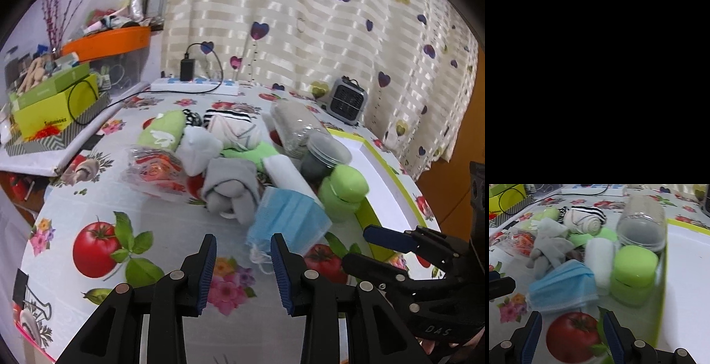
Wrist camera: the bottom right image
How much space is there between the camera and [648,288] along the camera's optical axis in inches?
6.42

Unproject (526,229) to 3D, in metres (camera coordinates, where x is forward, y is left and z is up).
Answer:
(0.293, 0.157, 0.100)

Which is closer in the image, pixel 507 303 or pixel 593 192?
pixel 507 303

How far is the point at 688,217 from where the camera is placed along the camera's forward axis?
0.361 m

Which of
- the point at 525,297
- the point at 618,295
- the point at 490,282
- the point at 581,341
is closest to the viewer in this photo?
the point at 490,282

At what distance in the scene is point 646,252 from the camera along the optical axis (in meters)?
0.168

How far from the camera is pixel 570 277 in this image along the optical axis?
0.177m

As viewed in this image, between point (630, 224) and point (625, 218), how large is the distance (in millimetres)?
31

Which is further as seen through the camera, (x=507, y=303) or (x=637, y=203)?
(x=637, y=203)

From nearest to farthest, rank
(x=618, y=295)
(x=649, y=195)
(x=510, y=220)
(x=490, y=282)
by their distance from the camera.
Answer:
(x=490, y=282)
(x=618, y=295)
(x=510, y=220)
(x=649, y=195)

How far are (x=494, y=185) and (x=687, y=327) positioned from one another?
769mm

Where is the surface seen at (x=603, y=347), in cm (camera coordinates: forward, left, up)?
(15.5, -0.7, -8.1)

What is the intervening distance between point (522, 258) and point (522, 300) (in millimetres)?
94

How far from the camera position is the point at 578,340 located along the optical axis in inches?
6.37

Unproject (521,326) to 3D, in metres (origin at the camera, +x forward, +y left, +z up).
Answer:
(0.174, 0.103, -0.071)

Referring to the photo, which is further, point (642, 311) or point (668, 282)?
point (668, 282)

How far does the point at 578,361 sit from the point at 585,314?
2.40 inches

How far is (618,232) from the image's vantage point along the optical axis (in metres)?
0.208

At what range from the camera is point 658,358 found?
0.240 feet

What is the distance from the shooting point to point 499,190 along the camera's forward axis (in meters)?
0.421

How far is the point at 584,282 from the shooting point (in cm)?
18.0

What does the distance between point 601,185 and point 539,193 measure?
0.293 meters

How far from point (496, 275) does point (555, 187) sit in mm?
659
